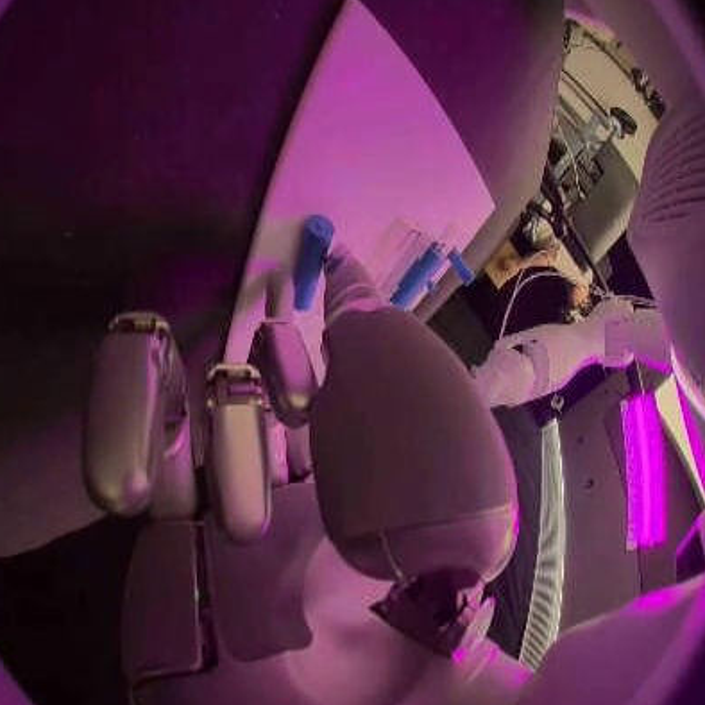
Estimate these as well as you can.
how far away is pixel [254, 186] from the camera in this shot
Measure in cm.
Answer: 8cm
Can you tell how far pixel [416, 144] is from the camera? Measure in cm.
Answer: 12cm
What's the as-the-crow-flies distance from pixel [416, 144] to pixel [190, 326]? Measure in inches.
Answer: 6in
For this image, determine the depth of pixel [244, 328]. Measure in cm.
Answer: 14cm
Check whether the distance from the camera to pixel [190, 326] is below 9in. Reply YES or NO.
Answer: YES
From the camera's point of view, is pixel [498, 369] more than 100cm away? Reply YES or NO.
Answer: NO
